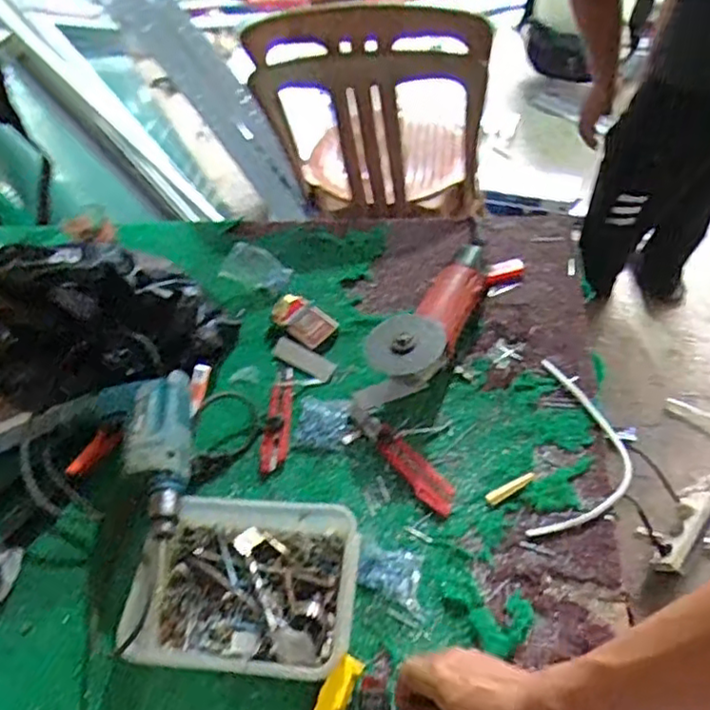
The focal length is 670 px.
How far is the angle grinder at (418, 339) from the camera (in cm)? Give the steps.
Opposite edges: (352, 402), (485, 281)
True size ≈ 23.1 cm
Size in pixels = sqrt((485 - 352)^2 + (402 - 281)^2) = 180 px
Depth = focal length * true size / size in pixels = 670 * 23.1 / 180 = 86.0 cm
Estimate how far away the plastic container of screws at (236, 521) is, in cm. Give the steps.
Opposite edges: (129, 590), (356, 590)
True size ≈ 23.1 cm
Size in pixels = 356 - 129 = 227 px
Depth = focal length * true size / size in pixels = 670 * 23.1 / 227 = 68.2 cm
